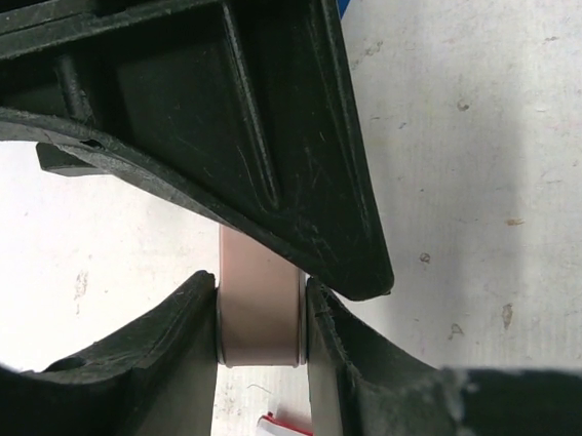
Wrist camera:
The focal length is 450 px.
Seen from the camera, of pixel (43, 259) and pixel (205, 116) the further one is pixel (43, 259).
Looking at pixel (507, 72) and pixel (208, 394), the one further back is pixel (507, 72).
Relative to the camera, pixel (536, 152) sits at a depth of 20.3 cm.
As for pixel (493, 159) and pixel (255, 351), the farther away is pixel (493, 159).
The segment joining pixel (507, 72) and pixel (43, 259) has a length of 41.7 cm.
